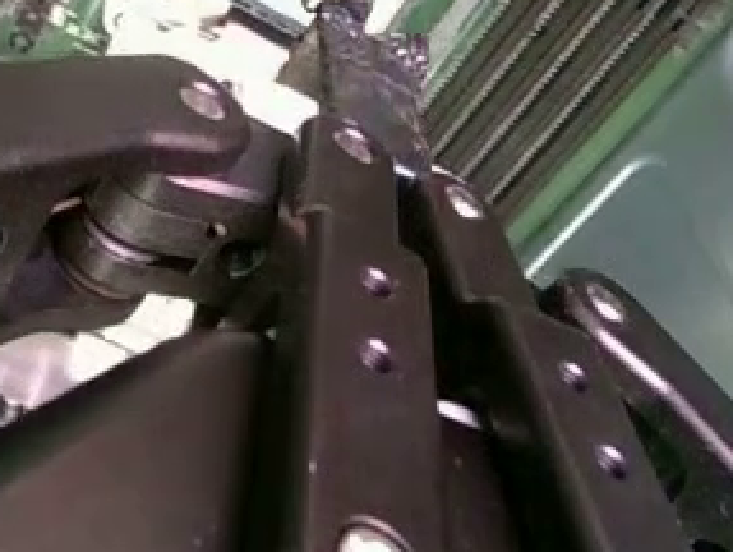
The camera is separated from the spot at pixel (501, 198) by 25.8 cm.
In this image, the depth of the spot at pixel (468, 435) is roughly 9.7 cm.
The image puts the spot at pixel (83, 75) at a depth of 10.3 cm.
